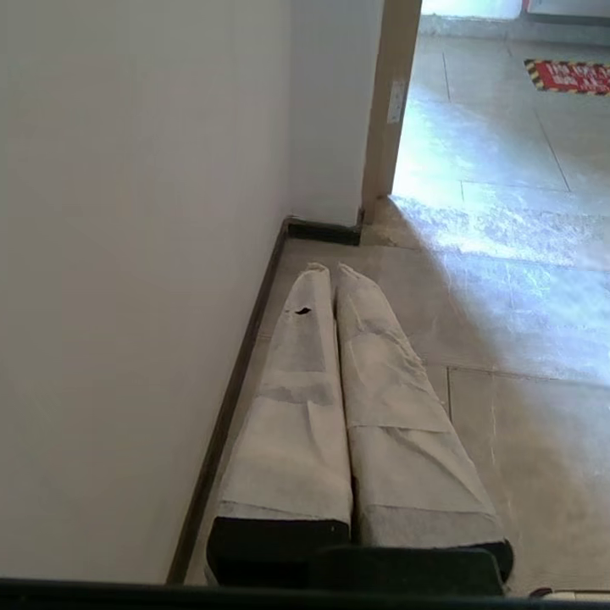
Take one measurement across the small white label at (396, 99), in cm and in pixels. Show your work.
Actual span ≈ 9.5 cm
Opposite edges: (394, 123), (398, 80)
Apparent span = sqrt((398 - 394)^2 + (123 - 80)^2) = 43 px
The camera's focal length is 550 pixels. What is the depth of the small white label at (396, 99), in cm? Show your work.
Depth = focal length * actual span / apparent span = 550 * 9.5 / 43 = 121.5 cm
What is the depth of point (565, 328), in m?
1.105
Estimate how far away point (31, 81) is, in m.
0.293
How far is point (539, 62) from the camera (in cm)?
239.7
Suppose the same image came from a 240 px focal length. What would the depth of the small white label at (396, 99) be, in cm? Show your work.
Depth = focal length * actual span / apparent span = 240 * 9.5 / 43 = 53.0 cm
